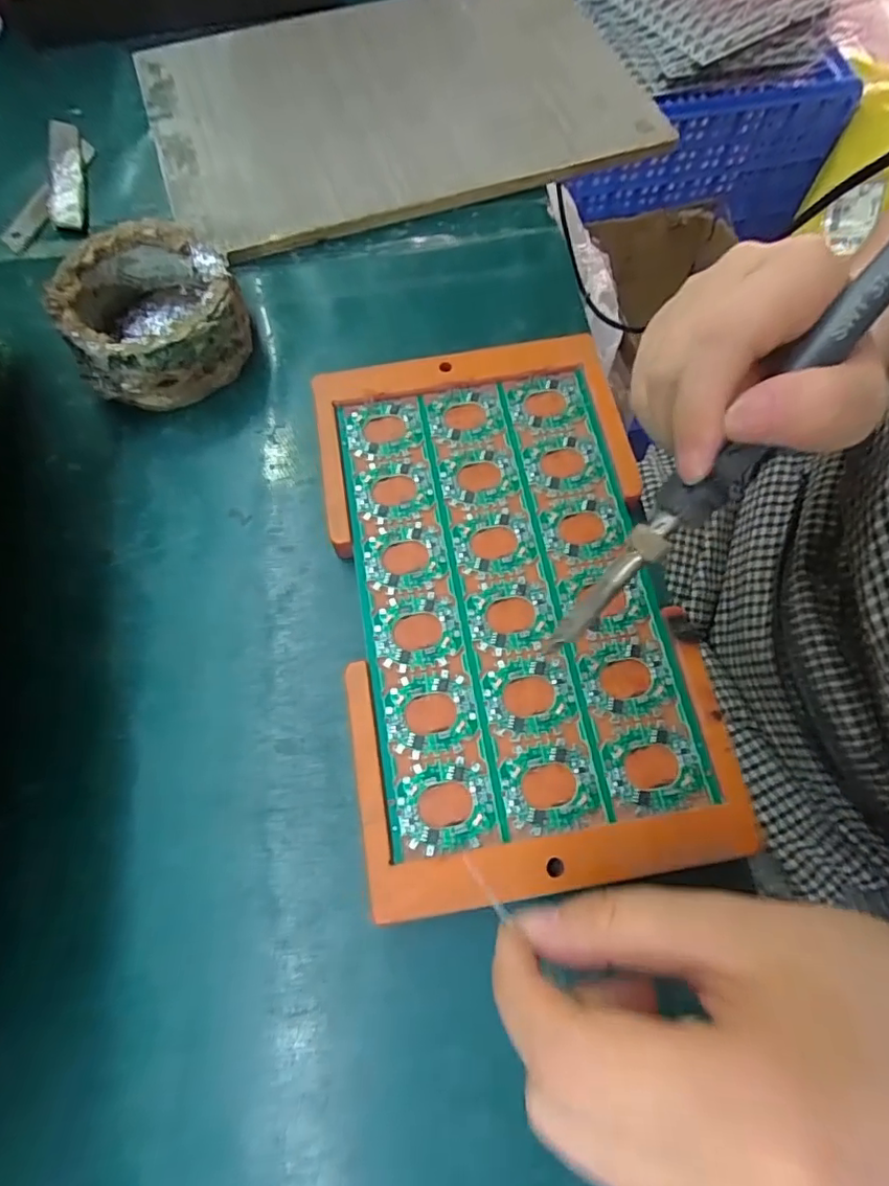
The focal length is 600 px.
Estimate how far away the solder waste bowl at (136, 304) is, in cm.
29.6
